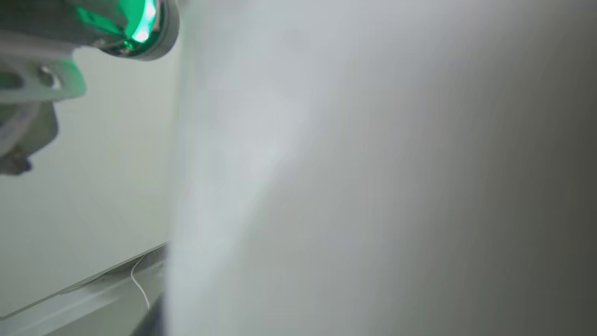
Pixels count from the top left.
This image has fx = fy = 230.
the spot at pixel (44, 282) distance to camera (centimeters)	41.8
